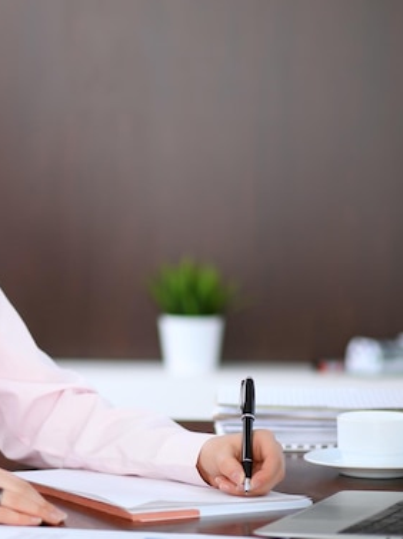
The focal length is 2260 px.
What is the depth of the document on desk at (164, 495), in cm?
210.5
